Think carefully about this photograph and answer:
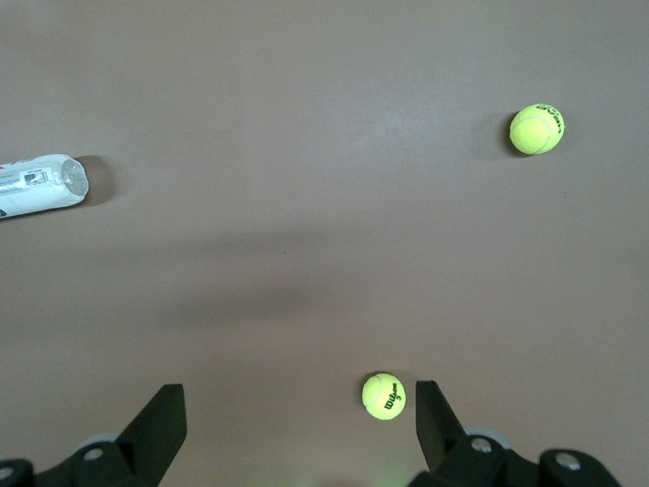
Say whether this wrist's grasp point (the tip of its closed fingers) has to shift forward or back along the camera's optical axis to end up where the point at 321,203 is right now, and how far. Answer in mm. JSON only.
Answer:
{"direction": "forward", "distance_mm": 438}

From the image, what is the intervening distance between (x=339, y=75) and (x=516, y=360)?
1.735 feet

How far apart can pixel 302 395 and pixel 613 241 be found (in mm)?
550

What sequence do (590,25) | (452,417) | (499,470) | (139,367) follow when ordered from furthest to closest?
(139,367)
(590,25)
(452,417)
(499,470)

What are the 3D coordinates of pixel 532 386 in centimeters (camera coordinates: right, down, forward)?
(34.1, 23.3, 64.5)

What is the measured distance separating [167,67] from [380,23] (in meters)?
0.315

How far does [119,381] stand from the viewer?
665 mm

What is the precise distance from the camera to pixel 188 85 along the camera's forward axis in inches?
22.65

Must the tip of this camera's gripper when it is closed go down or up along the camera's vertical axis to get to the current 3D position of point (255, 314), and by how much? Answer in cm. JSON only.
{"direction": "down", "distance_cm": 5.2}

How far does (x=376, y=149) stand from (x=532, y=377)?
45.2 centimetres

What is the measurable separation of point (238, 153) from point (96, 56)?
0.249 meters

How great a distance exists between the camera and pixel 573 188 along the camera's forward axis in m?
0.586

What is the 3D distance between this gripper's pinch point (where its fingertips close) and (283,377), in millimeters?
522

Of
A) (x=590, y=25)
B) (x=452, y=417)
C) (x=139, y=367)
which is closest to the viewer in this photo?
(x=452, y=417)

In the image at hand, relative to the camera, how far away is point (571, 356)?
0.634 metres

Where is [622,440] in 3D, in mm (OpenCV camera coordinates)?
(498, 331, 658)

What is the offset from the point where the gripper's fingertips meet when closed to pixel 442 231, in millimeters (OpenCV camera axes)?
(189, -80, 440)

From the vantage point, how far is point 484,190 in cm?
59.1

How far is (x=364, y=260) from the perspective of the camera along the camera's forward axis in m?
0.616

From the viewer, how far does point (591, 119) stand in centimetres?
56.8

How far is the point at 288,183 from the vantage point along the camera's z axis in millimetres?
597

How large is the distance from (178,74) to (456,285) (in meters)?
0.529

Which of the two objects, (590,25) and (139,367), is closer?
(590,25)

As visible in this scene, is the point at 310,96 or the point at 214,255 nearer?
the point at 310,96

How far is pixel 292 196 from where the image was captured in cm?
60.1

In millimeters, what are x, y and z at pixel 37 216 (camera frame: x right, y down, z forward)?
(-460, -45, 616)

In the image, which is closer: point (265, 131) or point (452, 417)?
point (452, 417)
